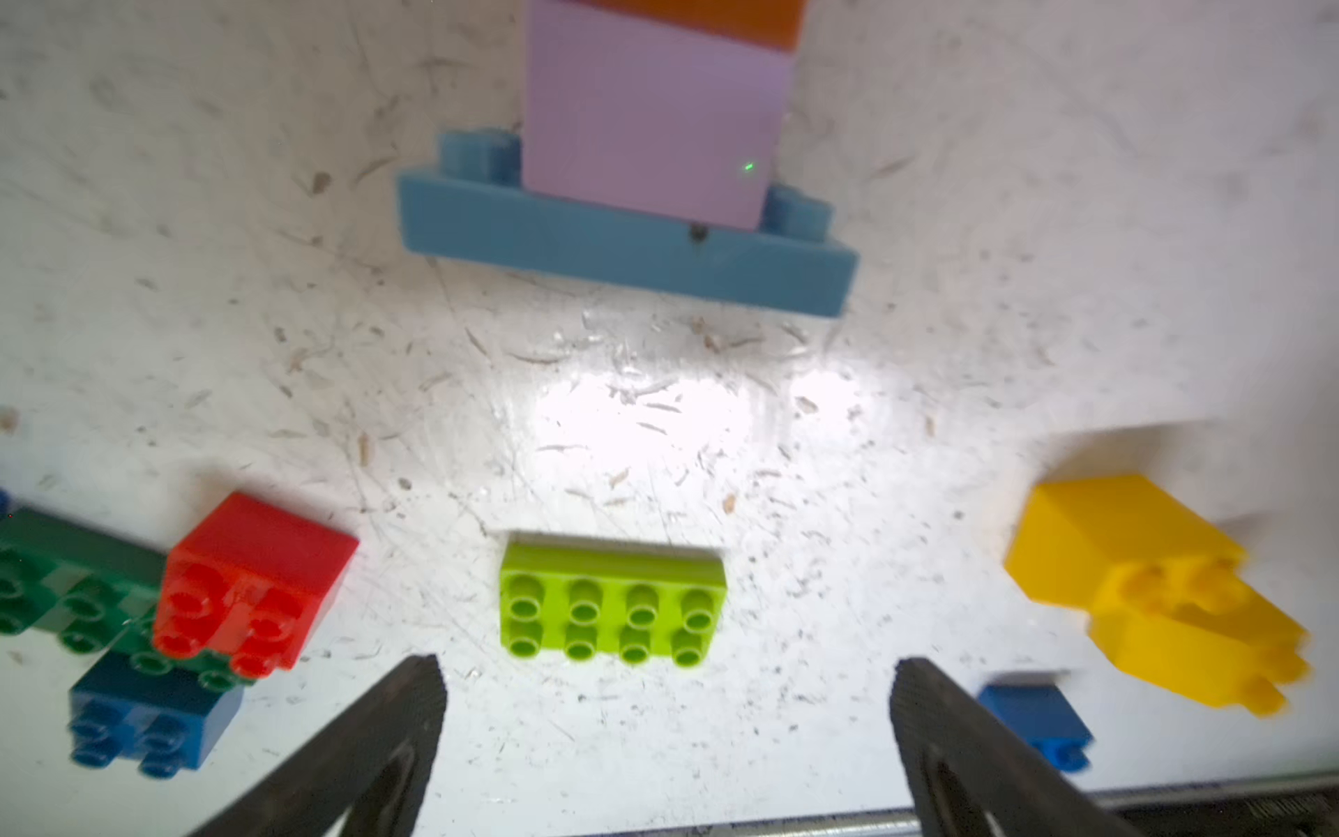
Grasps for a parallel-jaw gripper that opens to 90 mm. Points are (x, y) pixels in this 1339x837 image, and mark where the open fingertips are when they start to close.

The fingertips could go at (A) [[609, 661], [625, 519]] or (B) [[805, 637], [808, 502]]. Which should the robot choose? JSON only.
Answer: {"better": "A", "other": "misses"}

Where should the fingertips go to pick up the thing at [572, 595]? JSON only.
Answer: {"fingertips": [[603, 656], [623, 528]]}

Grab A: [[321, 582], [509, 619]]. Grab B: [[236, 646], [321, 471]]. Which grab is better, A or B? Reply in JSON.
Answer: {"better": "B", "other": "finger_hits_object"}

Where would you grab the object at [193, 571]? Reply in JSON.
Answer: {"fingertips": [[153, 527], [379, 605]]}

